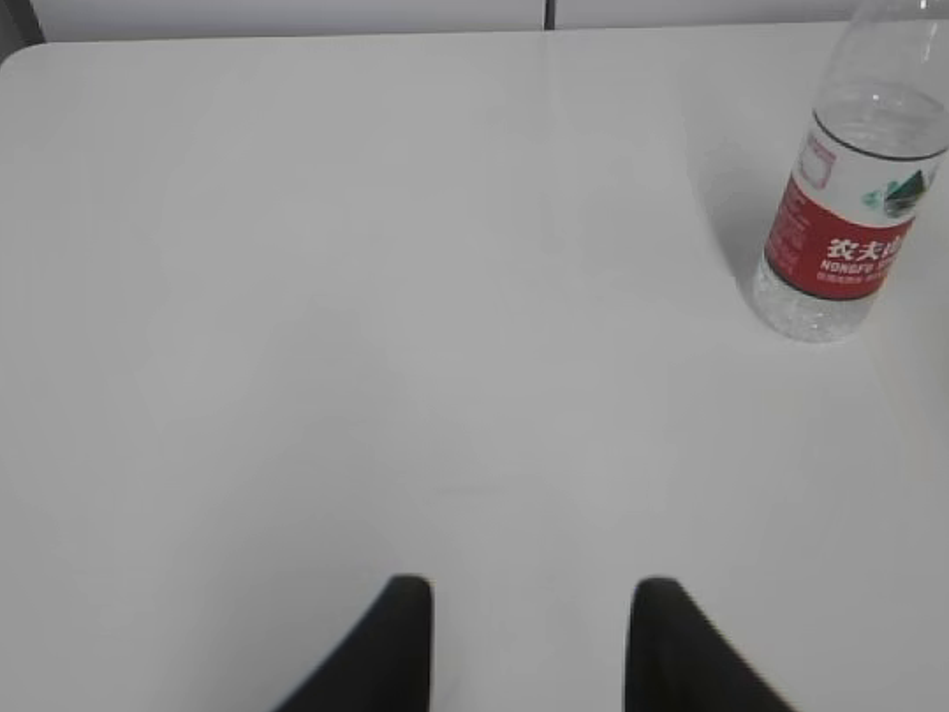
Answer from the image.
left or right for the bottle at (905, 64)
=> right
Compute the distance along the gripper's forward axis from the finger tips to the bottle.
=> roughly 25.1 centimetres
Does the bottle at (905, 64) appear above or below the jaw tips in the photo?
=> above
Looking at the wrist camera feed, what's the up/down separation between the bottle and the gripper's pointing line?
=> 7.4 centimetres up
